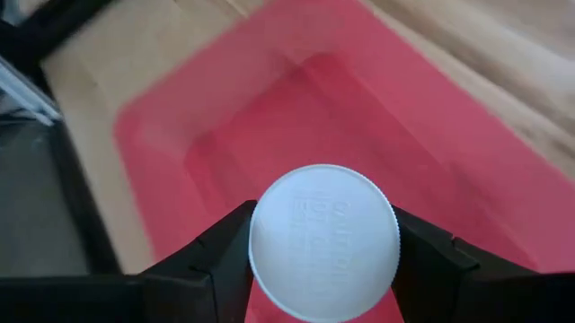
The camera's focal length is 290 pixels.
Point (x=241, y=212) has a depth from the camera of 9 cm.
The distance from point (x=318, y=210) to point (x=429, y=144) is 16 cm.
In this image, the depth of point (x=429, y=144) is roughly 21 cm.
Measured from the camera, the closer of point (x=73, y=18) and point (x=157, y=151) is point (x=157, y=151).
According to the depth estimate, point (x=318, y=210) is 9 cm from the camera.
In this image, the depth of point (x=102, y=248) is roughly 26 cm.
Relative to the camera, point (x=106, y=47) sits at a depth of 36 cm.
